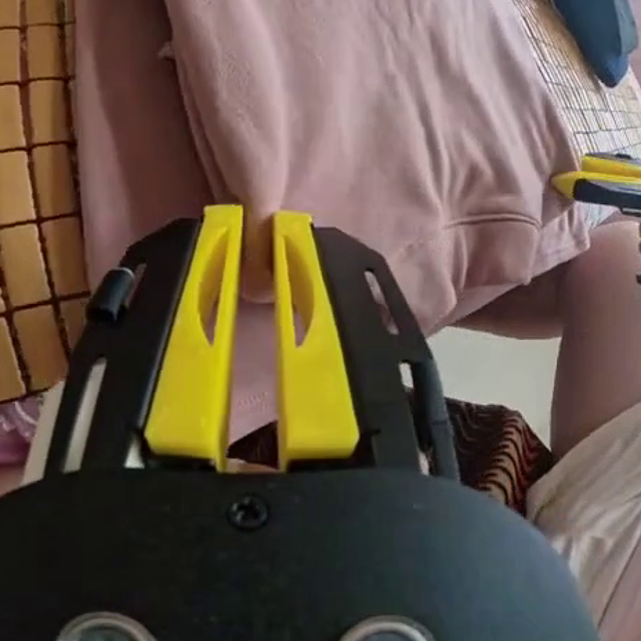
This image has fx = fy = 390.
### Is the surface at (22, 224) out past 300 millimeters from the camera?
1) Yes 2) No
2

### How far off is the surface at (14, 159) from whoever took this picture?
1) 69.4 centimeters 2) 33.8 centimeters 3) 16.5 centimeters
3

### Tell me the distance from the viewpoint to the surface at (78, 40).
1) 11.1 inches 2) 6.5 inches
2

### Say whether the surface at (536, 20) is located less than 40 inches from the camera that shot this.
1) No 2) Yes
2

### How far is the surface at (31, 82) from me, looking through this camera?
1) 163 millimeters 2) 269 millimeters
1

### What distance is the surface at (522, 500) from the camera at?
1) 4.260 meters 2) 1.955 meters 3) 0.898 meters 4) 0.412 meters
4

